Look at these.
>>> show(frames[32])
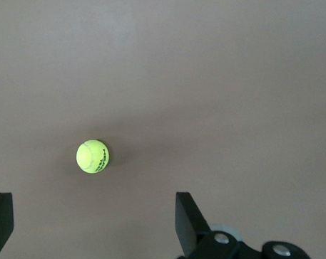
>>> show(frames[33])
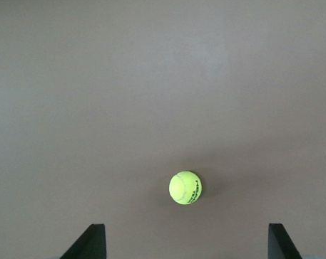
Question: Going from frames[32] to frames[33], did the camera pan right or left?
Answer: Left.

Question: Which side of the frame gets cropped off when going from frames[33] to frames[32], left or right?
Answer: Left.

